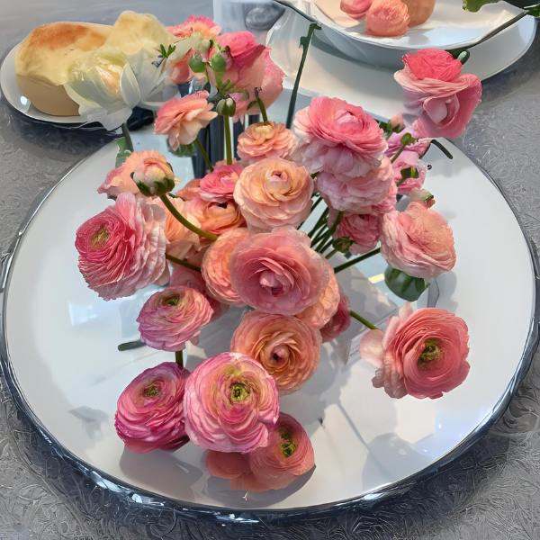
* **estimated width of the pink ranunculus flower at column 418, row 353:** 7.3 cm.
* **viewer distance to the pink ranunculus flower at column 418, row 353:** 54.9 cm.
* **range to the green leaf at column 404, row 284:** 63.3 cm.
